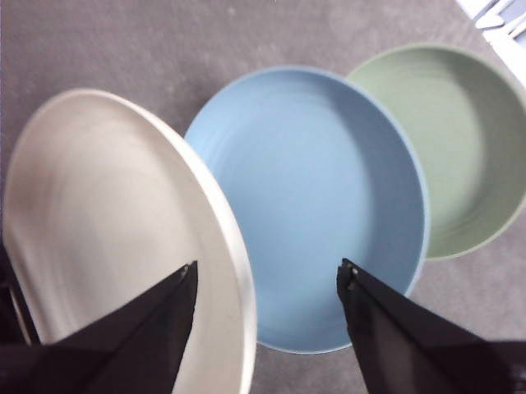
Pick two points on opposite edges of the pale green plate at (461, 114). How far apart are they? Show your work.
True size ≈ 17.4 cm
Opposite edges: (417, 45), (500, 231)
Size in the image = √((500 − 417)² + (231 − 45)²) = 204 px
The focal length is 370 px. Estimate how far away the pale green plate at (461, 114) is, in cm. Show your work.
Depth = focal length × true size ÷ size in the image = 370 × 17.4 ÷ 204 = 31.6 cm
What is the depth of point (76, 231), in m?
0.247
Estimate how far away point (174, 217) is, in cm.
20.1
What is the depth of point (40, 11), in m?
0.384
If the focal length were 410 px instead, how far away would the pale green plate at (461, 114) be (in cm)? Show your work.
Depth = focal length × true size ÷ size in the image = 410 × 17.4 ÷ 204 = 35.0 cm
